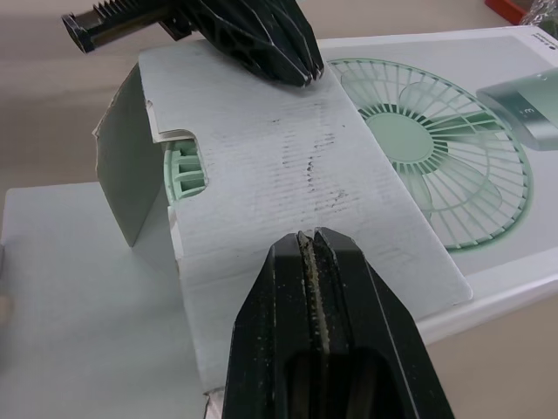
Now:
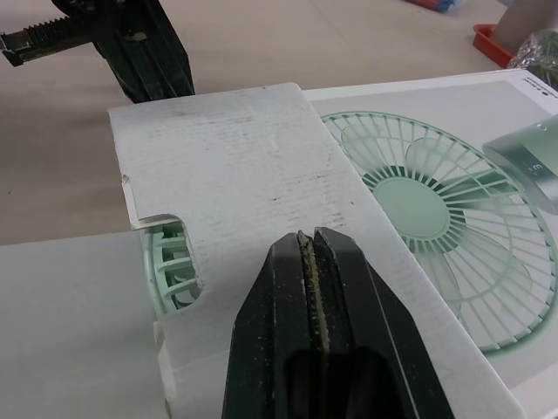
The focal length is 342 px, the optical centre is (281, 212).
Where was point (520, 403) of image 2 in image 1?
[470, 287]
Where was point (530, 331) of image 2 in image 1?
[491, 237]
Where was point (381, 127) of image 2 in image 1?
[379, 72]
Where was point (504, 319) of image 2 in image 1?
[469, 227]
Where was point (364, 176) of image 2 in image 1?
[358, 111]
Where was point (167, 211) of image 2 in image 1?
[183, 127]
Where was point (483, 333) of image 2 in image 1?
[447, 235]
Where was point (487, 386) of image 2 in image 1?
[445, 273]
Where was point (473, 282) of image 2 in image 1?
[446, 198]
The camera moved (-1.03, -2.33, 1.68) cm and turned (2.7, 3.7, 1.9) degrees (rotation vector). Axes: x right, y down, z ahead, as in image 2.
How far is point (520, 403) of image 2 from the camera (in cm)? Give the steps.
Same point in image 1: (470, 287)
Lens distortion: small
Without the rotation = (470, 287) rotated by (-2.7, -3.7, -1.9) degrees = (447, 295)
Shift in y = 295 - 403 = -108 px
Pixels from centre = 295 - 212 = 83 px
Depth = (focal length * move down - pixels from centre * move ahead) / shift = (342 * (-2.33) - 83 * 1.68) / (-108) = (-796.86 - 139.44) / (-108) = -936.3 / (-108) = 8.7 cm
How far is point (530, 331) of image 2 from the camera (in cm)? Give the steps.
Same point in image 1: (491, 237)
Lens distortion: small
Without the rotation = (491, 237) rotated by (-2.7, -3.7, -1.9) degrees = (463, 246)
Shift in y = 246 - 331 = -85 px
Pixels from centre = 246 - 212 = 34 px
Depth = (focal length * move down - pixels from centre * move ahead) / shift = (342 * (-2.33) - 34 * 1.68) / (-85) = (-796.86 - 57.12) / (-85) = -853.98 / (-85) = 10.0 cm
